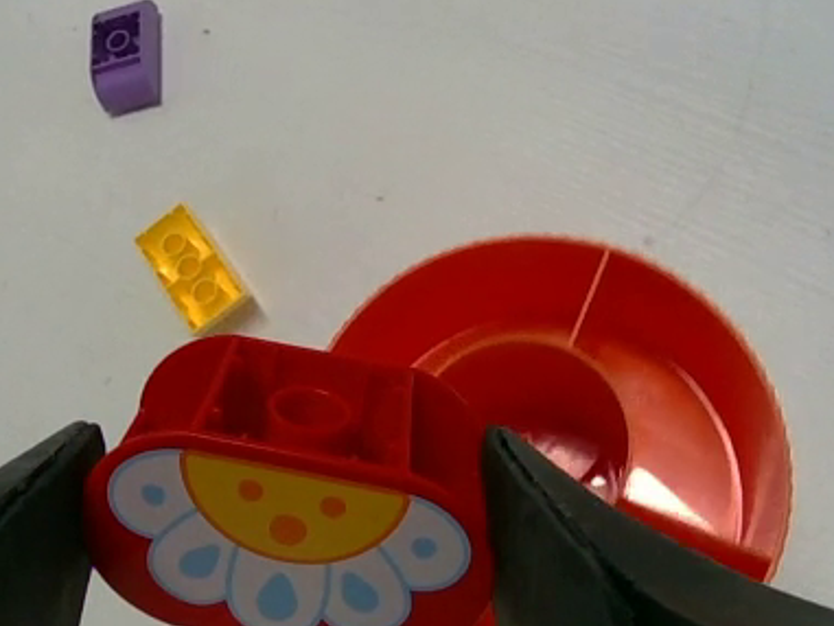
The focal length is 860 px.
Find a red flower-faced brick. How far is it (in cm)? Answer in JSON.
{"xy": [285, 524], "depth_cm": 12.5}
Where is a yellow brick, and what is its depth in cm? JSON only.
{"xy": [191, 268], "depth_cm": 40.9}
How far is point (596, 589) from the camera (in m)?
0.085
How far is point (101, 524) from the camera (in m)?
0.131
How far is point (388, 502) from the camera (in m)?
0.122
